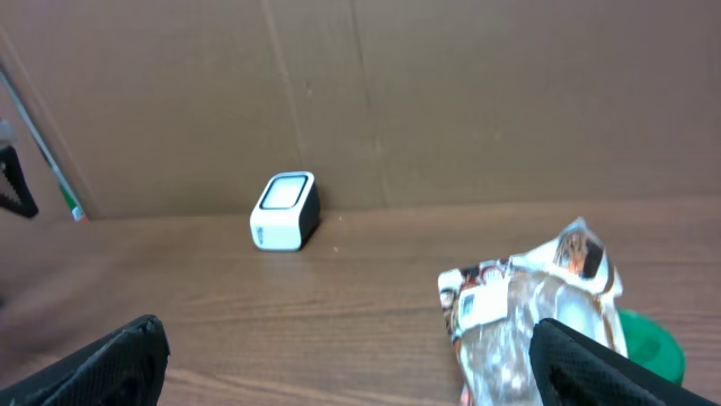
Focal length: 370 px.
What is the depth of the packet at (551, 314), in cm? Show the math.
Real span ≈ 12.2 cm
Edges: (455, 352), (621, 287)
Span in the image = √((621 − 455)² + (352 − 287)²) = 178 px
Distance = focal length × real span ÷ span in the image = 370 × 12.2 ÷ 178 = 25.4 cm
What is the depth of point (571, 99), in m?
0.503
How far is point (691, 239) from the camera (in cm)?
42.5
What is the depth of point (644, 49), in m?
0.456
